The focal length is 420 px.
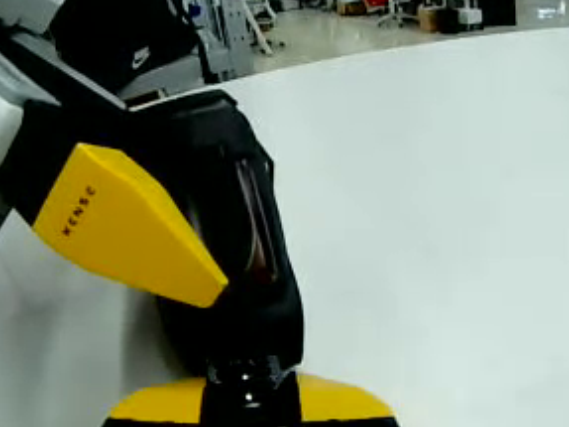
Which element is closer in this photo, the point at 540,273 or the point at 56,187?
the point at 56,187

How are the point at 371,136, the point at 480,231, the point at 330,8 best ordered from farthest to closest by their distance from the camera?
1. the point at 330,8
2. the point at 371,136
3. the point at 480,231

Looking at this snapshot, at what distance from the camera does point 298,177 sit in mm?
265

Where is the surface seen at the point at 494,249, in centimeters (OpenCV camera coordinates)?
(9.8, 1.8, 17.8)

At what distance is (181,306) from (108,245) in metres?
0.042

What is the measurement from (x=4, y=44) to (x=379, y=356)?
17.9cm

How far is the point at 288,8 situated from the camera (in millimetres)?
5449

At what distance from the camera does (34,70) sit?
139 mm

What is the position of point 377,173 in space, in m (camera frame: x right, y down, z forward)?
(0.058, -0.024, 0.255)

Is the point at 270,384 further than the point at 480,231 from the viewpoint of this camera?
No

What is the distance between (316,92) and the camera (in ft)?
1.364

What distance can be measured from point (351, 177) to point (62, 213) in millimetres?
192

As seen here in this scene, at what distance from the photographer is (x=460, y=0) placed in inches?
143.32

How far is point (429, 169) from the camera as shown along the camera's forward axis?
0.248 meters

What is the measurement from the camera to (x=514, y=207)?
0.658ft

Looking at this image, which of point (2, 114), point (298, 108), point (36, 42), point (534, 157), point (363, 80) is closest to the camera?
point (2, 114)

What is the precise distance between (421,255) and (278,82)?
34.5cm

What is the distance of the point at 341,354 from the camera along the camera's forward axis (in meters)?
0.146

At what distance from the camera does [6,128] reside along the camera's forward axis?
0.082 metres

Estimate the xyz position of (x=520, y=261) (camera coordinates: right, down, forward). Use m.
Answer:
(0.106, 0.023, 0.167)

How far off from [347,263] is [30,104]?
145mm

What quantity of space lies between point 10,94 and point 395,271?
159 millimetres

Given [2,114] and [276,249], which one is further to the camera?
[276,249]
